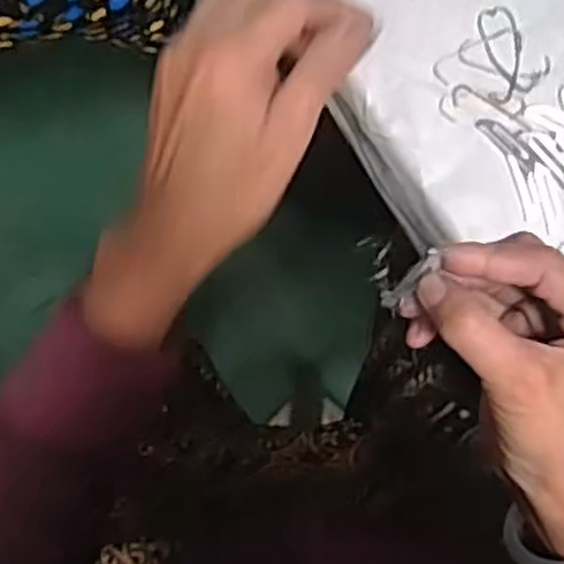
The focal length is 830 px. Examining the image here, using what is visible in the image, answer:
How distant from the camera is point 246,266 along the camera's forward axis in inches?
46.77

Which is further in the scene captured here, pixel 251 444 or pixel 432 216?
pixel 251 444

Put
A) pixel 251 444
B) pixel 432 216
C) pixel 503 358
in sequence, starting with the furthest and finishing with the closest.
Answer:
pixel 251 444, pixel 432 216, pixel 503 358

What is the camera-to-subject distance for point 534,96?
44.4cm

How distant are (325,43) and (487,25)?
15.5 cm

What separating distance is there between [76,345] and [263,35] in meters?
0.148

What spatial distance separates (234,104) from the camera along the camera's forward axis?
0.320 meters

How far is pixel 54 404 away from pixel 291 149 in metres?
0.142

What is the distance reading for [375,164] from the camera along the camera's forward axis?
47.7 centimetres

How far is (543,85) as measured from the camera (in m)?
0.444

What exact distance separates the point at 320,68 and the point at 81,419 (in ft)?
0.570

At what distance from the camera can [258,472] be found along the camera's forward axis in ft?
1.920

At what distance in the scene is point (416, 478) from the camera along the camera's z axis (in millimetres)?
550

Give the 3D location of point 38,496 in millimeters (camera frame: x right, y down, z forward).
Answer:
(-96, 87, 347)

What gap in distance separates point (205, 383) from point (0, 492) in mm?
349

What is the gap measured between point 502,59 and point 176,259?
221mm

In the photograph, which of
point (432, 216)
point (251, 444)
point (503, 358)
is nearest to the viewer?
point (503, 358)

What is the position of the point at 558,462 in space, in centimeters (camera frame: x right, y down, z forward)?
(10.4, 6.7, 29.8)

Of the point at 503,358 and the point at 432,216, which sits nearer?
the point at 503,358

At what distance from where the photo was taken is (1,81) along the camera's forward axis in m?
1.223

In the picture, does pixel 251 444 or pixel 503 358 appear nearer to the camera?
pixel 503 358

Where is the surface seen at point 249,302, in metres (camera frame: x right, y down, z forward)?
(-0.043, 0.029, 1.198)

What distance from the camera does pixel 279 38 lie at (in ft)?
1.070
